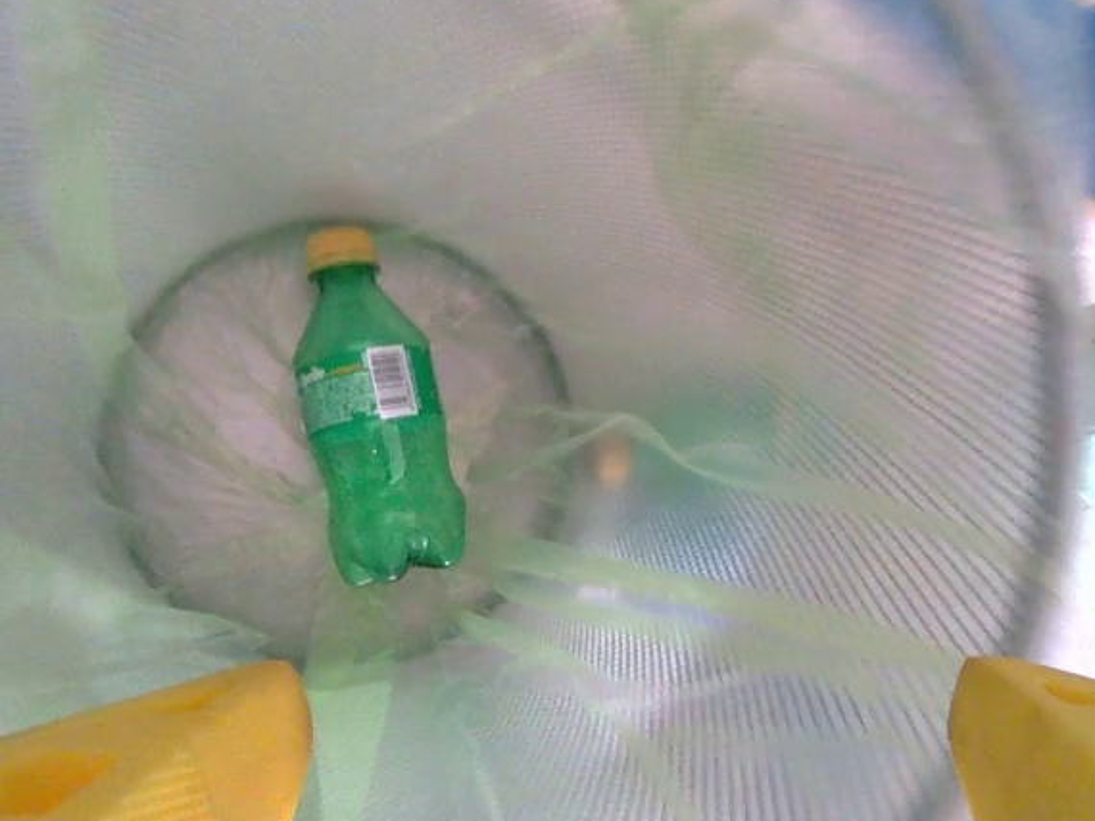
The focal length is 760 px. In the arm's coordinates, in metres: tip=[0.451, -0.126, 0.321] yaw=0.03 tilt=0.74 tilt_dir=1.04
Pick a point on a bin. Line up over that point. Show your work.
Bin: pixel (827, 248)
Spot straight below the gripper: (367, 587)
Error right in the picture ≈ 0.105 m
Error up in the picture ≈ 0.104 m
Picture right, in the arm's axes = (cos(yaw), sin(yaw)) = (cos(0.03), sin(0.03)) = (1.000, 0.030)
Picture up, in the arm's axes = (-sin(yaw), cos(yaw)) = (-0.030, 1.000)
Move = error right * picture right + error up * picture up = 0.105 * (1.000, 0.030) + 0.104 * (-0.030, 1.000) = (0.102, 0.107) m
New position = tip + move = (0.451, -0.126) + (0.102, 0.107) = (0.553, -0.019) m
Distance to move = sqrt(0.102^2 + 0.107^2) = 0.148 m
Lined up to begin with (within 0.02 m)? 0.148 >= 0.02, so no
